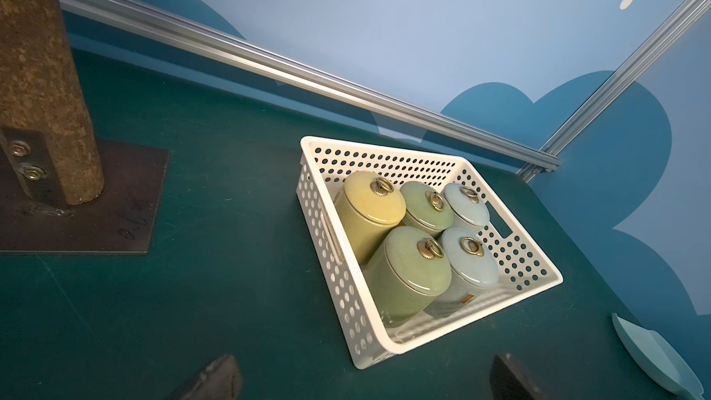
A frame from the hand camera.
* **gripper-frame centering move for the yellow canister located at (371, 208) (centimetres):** right by 0.7, then down by 3.9
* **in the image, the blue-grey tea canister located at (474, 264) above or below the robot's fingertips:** above
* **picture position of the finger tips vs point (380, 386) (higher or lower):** higher
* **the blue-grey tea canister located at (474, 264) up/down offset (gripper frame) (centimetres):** down by 9.2
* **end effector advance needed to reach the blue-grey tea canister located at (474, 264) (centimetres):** 16.8
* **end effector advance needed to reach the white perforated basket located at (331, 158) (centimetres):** 28.9
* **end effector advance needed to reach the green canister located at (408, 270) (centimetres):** 13.4
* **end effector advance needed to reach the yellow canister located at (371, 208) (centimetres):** 18.8
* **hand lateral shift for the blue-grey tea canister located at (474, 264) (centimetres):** right by 11.8
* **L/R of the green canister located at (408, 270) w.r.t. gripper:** right
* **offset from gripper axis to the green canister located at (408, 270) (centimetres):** right by 4.0, then down by 7.3
